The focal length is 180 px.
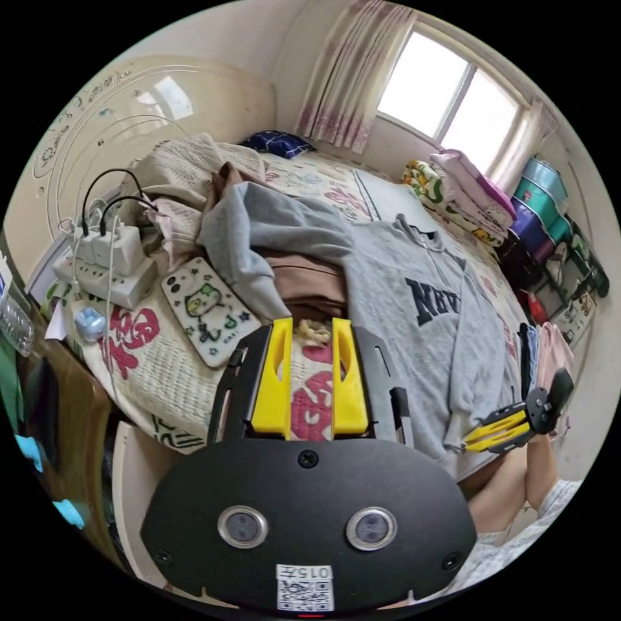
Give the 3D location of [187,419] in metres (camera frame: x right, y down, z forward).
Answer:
(-0.167, 0.137, 0.188)

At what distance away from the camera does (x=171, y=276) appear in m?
0.277

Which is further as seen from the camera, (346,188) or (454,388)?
(346,188)

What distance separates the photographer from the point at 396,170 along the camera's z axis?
4.780 ft

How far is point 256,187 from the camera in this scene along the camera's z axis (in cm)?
34.1

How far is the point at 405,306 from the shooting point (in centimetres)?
39.2

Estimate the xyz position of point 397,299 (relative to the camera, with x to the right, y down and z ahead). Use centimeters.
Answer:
(20.0, -4.3, 39.8)

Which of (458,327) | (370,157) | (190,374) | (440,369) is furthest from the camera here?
(370,157)

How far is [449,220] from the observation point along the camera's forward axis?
3.706ft

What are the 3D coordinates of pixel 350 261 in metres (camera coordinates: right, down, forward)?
(0.080, -0.116, 0.364)

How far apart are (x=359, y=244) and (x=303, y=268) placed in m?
0.269

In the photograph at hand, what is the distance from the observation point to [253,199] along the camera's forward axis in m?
0.350

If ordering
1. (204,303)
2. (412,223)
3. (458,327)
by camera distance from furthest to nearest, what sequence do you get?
(412,223) → (458,327) → (204,303)

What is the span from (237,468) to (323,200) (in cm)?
76.4

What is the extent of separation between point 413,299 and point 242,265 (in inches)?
15.20

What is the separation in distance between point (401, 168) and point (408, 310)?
2025 mm

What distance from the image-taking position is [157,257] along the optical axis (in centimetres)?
26.4

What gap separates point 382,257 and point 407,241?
19.7cm

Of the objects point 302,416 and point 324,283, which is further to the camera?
point 324,283

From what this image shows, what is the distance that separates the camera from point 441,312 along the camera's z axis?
41.4 centimetres

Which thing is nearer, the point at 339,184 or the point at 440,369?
the point at 440,369

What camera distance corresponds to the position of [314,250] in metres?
0.369

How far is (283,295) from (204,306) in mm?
130
